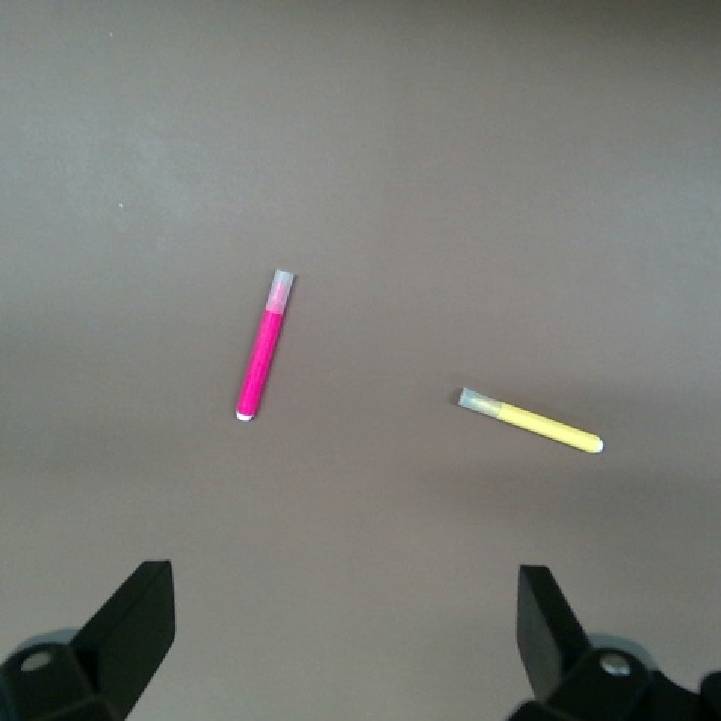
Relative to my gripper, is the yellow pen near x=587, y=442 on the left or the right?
right
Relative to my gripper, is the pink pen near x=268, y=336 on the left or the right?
left
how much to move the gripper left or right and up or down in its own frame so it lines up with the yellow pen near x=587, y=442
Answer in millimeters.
185 mm right; 47 mm down
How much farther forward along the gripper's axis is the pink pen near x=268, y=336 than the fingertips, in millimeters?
337 mm
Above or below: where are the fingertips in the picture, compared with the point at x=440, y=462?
below
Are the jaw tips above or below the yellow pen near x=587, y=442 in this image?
below
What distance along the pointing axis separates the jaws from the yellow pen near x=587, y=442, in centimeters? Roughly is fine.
34 cm
